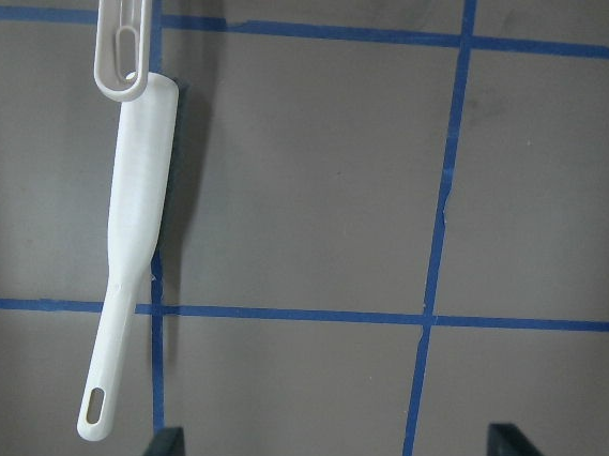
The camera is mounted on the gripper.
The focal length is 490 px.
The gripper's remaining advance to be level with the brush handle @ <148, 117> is 20.5 cm.
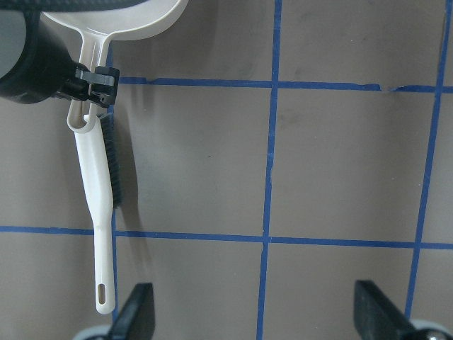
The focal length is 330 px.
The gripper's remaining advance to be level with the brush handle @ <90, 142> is 29.6 cm.
